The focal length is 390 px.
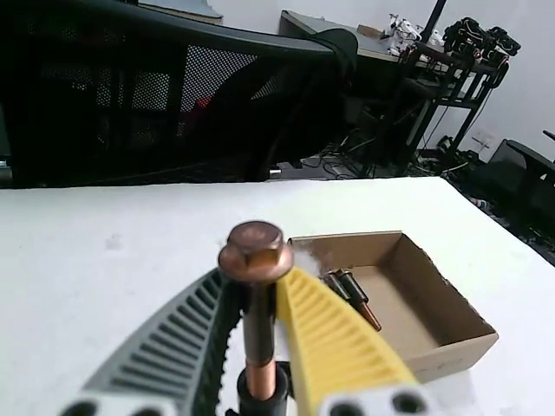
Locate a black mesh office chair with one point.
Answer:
(173,94)

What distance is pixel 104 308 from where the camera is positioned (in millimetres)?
323

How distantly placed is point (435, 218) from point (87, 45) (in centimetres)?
52.1

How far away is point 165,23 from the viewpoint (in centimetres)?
43.0

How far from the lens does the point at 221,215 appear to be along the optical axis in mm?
464

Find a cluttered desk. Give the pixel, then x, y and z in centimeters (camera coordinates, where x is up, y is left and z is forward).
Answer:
(368,35), at (91.7, -47.7, 208.4)

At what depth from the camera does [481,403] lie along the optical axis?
1.128 feet

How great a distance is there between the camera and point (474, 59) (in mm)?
1664

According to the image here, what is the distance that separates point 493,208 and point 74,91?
1730 millimetres

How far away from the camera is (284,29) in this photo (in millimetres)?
1944

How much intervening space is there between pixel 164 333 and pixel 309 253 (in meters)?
0.313

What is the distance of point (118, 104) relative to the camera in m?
0.530

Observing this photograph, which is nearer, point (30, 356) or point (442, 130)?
point (30, 356)

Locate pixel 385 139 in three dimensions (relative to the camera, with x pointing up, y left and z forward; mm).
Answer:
(379, -590, 2157)

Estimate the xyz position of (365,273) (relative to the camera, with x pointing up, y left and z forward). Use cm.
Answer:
(-7.3, -9.9, 44.4)

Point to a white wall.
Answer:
(251, 11)

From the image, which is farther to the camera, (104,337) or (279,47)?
(279,47)

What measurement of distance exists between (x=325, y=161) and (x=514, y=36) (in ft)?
3.904

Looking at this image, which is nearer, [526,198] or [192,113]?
[192,113]

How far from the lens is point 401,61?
1.904m
